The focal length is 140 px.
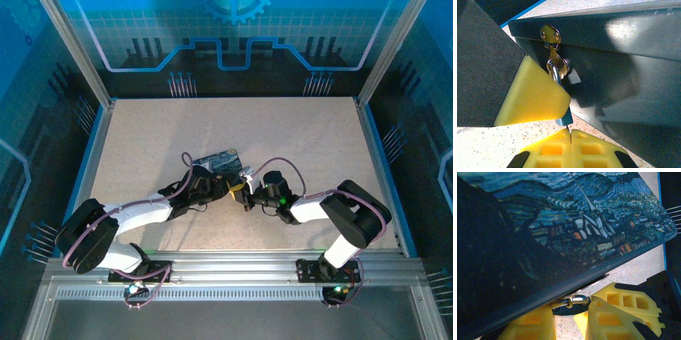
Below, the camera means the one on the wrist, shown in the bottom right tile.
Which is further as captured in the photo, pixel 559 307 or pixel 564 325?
pixel 564 325

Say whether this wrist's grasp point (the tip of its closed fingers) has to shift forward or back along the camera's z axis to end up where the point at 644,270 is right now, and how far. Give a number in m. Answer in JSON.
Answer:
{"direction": "forward", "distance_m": 0.301}

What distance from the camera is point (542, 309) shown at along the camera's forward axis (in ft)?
0.238

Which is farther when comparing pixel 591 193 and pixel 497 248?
pixel 591 193

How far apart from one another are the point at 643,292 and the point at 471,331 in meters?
0.122

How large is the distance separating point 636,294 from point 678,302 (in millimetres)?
36

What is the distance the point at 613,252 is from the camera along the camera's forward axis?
0.064m

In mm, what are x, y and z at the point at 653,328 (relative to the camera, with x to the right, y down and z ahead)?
(61, 53, 98)

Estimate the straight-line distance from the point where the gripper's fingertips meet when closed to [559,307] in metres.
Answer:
0.015

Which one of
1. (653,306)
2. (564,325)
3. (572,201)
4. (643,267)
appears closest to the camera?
(572,201)

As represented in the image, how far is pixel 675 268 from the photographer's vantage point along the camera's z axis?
1.856ft

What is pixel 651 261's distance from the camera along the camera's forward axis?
17.23 inches

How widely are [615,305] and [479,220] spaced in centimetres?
10.7

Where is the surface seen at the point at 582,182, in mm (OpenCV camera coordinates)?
(7, -37, 69)

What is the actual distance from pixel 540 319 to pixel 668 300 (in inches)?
4.64

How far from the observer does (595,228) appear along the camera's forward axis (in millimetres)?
65

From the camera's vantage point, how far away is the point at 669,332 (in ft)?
0.324

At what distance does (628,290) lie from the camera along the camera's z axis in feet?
0.382

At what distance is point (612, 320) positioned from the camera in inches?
2.70

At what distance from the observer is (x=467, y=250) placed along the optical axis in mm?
40

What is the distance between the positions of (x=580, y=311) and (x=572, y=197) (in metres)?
0.065

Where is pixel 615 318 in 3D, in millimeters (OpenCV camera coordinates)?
(23, 31, 67)

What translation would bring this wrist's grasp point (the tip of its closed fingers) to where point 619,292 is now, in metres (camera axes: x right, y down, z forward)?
(0.041, -0.003, 0.021)

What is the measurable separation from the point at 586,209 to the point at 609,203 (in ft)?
0.060

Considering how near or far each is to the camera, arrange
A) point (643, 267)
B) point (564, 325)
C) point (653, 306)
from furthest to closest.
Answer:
point (643, 267) → point (564, 325) → point (653, 306)

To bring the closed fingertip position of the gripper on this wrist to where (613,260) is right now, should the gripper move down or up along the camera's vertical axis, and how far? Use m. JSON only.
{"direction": "up", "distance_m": 0.032}

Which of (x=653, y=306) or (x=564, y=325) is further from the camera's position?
(x=564, y=325)
